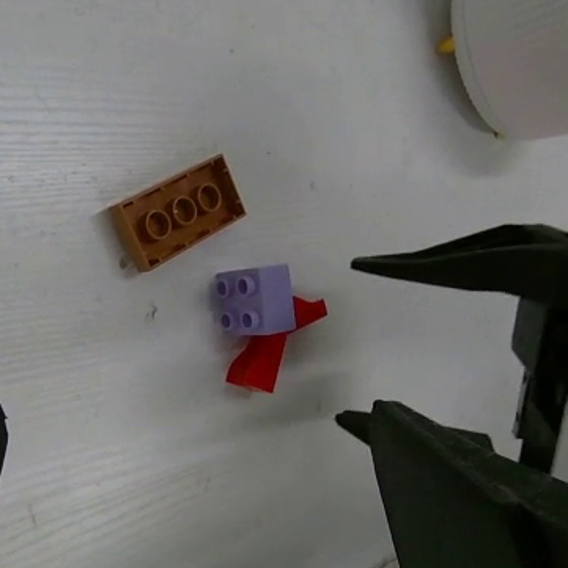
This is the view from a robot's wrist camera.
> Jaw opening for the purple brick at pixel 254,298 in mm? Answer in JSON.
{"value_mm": 37}
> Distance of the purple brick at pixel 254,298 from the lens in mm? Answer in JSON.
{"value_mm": 286}
